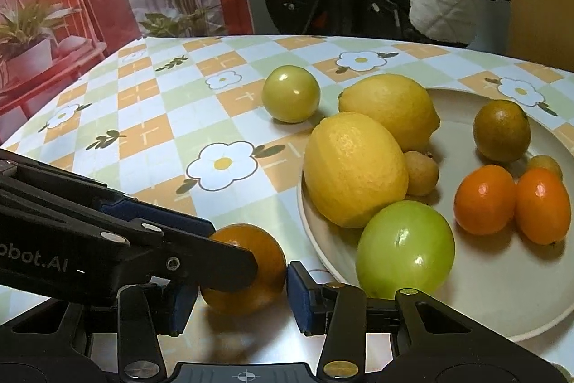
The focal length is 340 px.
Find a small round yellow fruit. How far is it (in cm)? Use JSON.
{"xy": [291, 92], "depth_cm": 24.5}
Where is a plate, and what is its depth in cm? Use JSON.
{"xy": [515, 286], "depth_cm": 12.5}
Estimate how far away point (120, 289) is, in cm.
8.6
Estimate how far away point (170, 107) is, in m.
0.344
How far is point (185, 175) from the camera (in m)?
0.258
